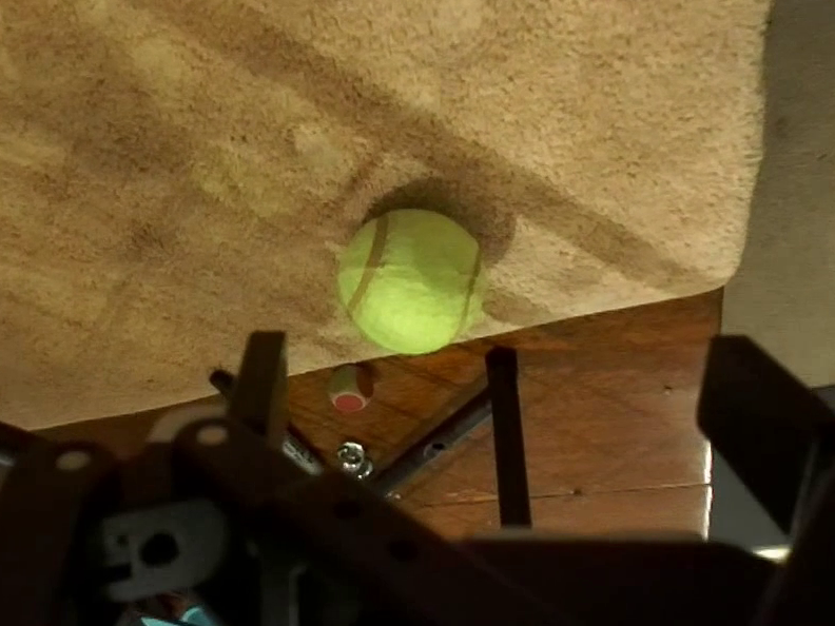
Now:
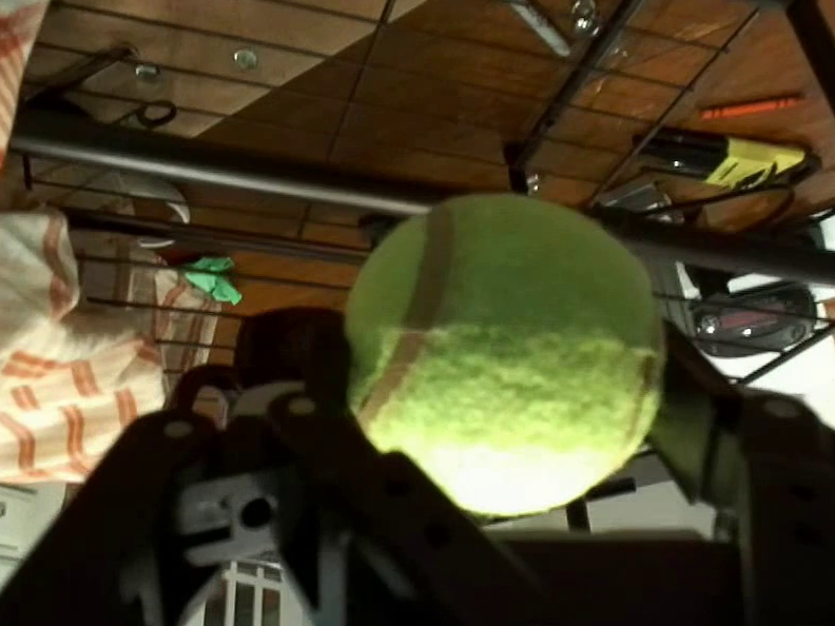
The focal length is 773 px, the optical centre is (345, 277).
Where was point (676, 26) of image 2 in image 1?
[453, 487]
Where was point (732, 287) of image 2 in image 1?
out of view
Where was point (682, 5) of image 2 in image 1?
[461, 472]
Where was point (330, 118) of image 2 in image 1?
hidden
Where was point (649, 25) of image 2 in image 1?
[424, 481]
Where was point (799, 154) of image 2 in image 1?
hidden
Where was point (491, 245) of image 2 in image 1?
moved
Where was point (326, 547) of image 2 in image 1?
on the gripper
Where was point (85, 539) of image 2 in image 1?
on the gripper
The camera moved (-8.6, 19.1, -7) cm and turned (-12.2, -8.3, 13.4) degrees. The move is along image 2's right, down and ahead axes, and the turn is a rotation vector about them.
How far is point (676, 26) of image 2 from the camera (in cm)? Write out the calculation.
In image 1: (453, 487)
Lens distortion: small
With the camera's turn undone = (453, 487) rotated by (12.2, 8.3, -13.4) degrees = (592, 279)
Parallax in y = 279 - 26 = 253 px
Pixels from centre = 279 - 277 = 2 px
Depth = (focal length * move down - pixels from centre * move ahead) / parallax = (773 * 19.1 - 2 * (-7)) / 253 = (14764.3 - (-14)) / 253 = 14778.3 / 253 = 58.4 cm
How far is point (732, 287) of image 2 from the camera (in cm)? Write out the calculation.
In image 1: out of view, so can't triangulate
Depth by eye: about 87.1 cm
